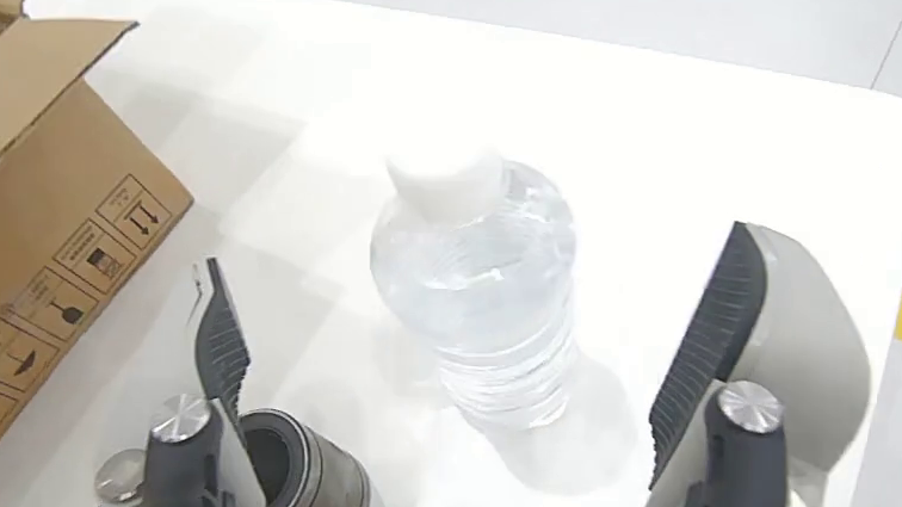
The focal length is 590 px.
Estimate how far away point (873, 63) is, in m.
1.119
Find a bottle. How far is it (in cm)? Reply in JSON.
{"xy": [474, 245], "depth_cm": 16.9}
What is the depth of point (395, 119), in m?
0.419
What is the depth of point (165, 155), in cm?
45.7
